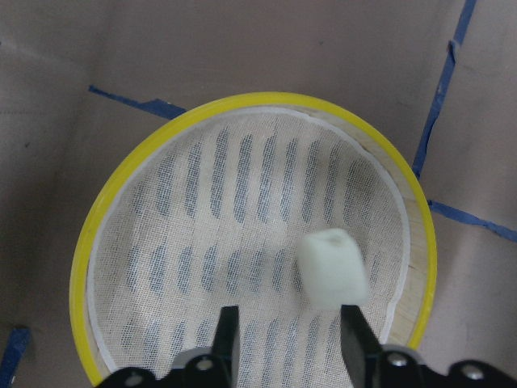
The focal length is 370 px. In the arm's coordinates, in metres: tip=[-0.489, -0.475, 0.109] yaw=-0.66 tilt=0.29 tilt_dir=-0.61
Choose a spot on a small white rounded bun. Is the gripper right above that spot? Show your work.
Small white rounded bun: pixel (333, 272)
Spot straight below the gripper: (255, 289)
Gap right in the picture ≈ 0.039 m
Gap up in the picture ≈ 0.012 m
Picture right, in the arm's axes = (cos(yaw), sin(yaw)) = (cos(-0.66), sin(-0.66)) = (0.790, -0.613)
Picture up, in the arm's axes = (-sin(yaw), cos(yaw)) = (0.613, 0.790)
Move = gap right × picture right + gap up × picture up = 0.039 × (0.790, -0.613) + 0.012 × (0.613, 0.790) = (0.038, -0.014) m
Goal = tip + move = (-0.489, -0.475) + (0.038, -0.014) = (-0.451, -0.489) m
Length of the move = √(0.038² + (-0.014)²) = 0.040 m
Lined up (within 0.02 m)? 0.040 ≥ 0.02, so no
